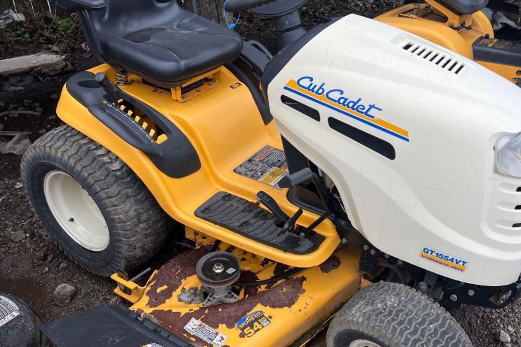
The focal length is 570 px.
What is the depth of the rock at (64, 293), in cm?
271.9
